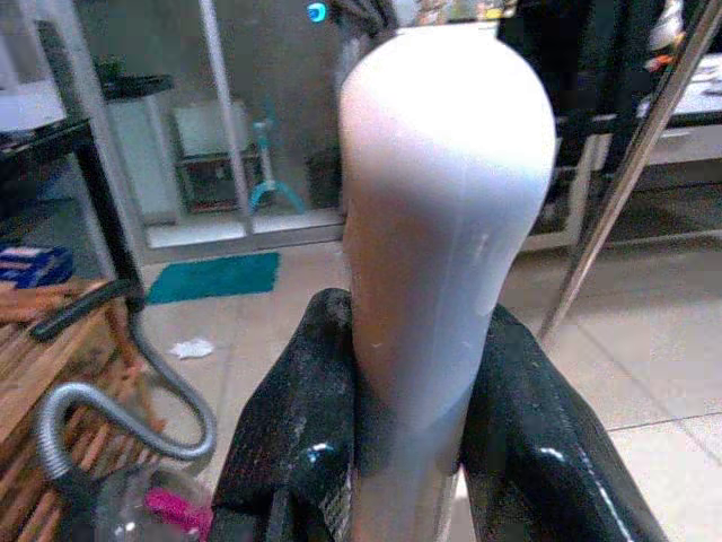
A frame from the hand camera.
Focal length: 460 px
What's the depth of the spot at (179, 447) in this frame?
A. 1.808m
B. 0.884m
B
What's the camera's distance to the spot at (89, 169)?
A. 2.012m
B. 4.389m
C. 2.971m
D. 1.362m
D
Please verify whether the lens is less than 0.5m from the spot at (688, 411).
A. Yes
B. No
B
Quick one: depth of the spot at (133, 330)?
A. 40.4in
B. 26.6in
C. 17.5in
A
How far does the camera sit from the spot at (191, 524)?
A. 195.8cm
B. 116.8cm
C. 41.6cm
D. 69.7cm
D
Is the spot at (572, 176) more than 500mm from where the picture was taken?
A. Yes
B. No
A
